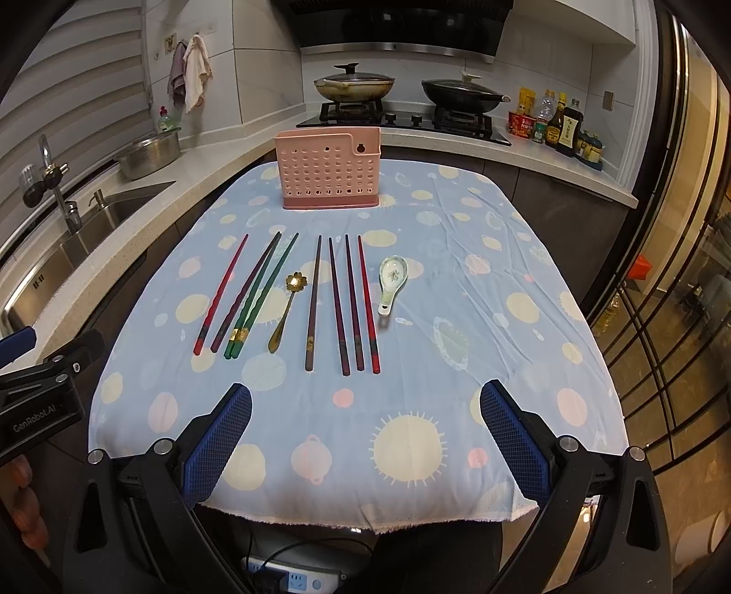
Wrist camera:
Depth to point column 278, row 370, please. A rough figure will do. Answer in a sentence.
The distance between the lens and point column 278, row 370 is 11 inches.
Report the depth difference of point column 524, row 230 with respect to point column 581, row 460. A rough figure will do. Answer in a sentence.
The offset in depth of point column 524, row 230 relative to point column 581, row 460 is 17 inches.
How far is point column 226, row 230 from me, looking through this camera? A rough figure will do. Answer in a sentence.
The camera is separated from point column 226, row 230 by 18 inches.
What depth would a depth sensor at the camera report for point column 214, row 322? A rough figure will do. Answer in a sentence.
The z-distance from the camera to point column 214, row 322 is 12 inches.
